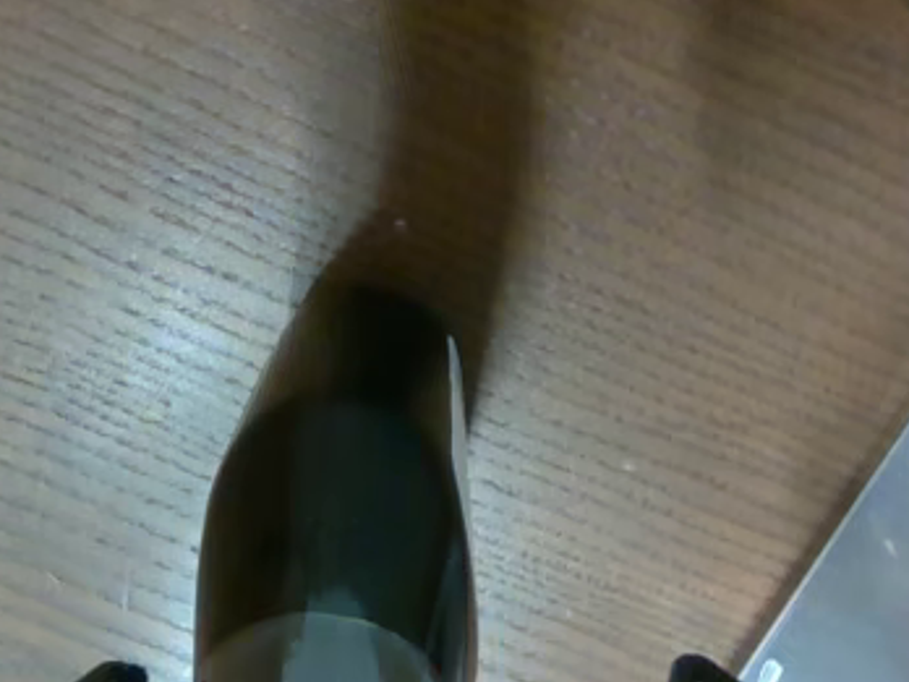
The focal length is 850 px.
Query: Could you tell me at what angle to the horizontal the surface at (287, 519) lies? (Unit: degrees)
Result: Approx. 71 deg
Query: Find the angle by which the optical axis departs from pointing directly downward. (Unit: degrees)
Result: Approx. 21 deg
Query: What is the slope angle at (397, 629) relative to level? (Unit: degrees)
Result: Approx. 79 deg
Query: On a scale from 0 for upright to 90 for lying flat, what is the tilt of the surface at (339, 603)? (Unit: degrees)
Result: Approx. 12 deg
